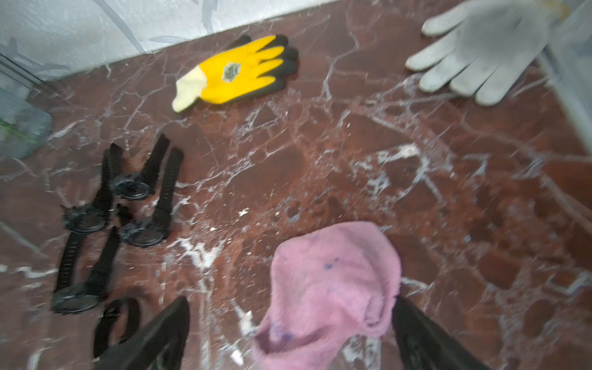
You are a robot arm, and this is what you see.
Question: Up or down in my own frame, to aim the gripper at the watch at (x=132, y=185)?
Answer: Down

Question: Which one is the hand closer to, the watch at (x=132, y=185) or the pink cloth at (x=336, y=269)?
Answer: the pink cloth

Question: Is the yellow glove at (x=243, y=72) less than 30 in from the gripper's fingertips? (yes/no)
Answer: Yes

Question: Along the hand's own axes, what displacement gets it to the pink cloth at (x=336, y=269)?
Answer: Right 1.9 in, down 3.1 in, forward 3.7 in

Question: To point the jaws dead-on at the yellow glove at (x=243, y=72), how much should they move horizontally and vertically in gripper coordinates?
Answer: Left 3.3 in, up 3.6 in

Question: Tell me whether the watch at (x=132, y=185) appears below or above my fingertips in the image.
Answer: Above

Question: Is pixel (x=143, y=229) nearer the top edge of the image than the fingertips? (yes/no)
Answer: Yes

